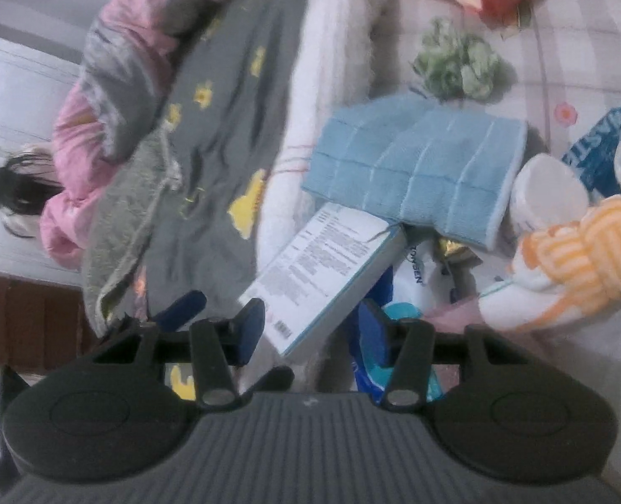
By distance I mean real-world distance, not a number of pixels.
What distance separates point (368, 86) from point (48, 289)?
2688mm

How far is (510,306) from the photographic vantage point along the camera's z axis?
137mm

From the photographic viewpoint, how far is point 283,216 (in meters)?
0.266

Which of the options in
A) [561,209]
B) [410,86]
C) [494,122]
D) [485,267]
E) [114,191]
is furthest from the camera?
[114,191]

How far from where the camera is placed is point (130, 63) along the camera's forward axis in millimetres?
602

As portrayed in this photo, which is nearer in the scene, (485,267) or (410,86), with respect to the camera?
(485,267)

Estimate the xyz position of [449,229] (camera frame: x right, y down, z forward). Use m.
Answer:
(0.081, -0.012, 0.170)

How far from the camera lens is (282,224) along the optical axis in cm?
26.5

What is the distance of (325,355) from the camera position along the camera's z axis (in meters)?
0.250

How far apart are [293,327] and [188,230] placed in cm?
26.2

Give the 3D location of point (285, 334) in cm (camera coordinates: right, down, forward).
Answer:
(-1.7, 5.5, 20.3)

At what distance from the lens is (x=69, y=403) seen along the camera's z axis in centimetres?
4.6

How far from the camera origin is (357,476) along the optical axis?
0.040 m

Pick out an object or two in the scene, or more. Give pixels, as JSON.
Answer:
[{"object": "striped orange cloth", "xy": [591, 245]}]

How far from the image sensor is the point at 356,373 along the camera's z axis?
9.05 inches

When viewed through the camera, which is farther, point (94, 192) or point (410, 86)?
point (94, 192)

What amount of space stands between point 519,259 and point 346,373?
0.183 meters

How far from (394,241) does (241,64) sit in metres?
0.393
